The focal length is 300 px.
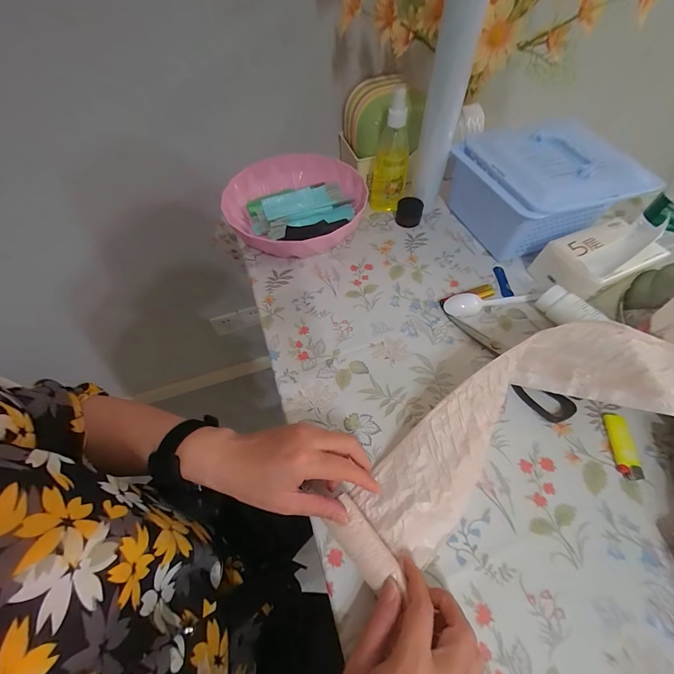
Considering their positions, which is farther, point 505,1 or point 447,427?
point 505,1

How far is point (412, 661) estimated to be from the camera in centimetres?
20.8

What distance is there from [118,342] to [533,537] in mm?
1057

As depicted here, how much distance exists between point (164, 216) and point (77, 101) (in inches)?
9.17

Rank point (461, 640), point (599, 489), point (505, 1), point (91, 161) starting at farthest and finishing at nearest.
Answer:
point (91, 161) → point (505, 1) → point (599, 489) → point (461, 640)

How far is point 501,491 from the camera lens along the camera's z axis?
31.3 cm

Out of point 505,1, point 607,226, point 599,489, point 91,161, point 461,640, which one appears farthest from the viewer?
point 91,161

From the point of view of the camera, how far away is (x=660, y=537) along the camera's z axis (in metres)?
0.289

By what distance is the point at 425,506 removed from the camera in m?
0.293

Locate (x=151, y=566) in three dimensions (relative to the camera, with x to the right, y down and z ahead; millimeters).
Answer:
(-152, 188, 249)

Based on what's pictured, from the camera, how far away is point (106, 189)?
1.750 feet

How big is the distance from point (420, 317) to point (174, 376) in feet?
3.213

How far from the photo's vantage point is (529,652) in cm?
25.0

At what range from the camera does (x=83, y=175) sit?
503 millimetres

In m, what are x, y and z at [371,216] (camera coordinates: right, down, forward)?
(0.062, -0.219, 0.552)

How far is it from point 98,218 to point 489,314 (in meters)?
0.735

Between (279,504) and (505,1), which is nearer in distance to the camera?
(279,504)

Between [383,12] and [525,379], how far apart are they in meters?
0.517

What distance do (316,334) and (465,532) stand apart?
27.9cm

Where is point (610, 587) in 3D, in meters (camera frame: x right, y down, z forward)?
(0.244, 0.224, 0.271)

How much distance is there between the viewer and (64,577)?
0.609ft

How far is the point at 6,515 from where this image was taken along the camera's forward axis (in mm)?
177

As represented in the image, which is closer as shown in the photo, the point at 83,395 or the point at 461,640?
the point at 461,640
